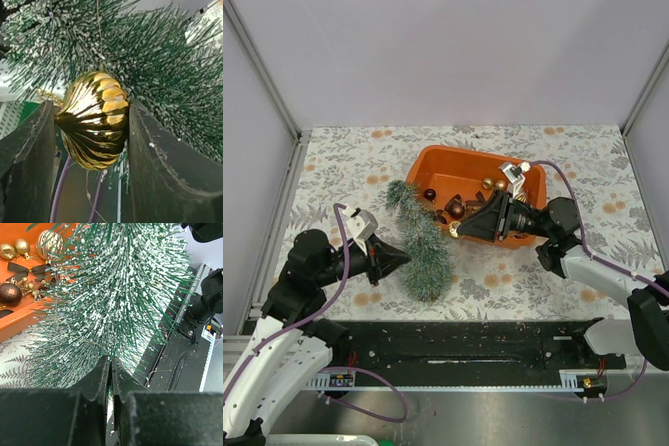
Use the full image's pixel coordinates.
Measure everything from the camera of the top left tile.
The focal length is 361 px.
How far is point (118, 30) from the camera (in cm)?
18.8
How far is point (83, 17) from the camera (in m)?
0.183
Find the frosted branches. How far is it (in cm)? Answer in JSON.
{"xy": [164, 59], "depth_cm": 19.5}
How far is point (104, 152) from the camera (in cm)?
13.7
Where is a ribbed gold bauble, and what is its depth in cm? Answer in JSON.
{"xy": [94, 115], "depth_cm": 13.6}
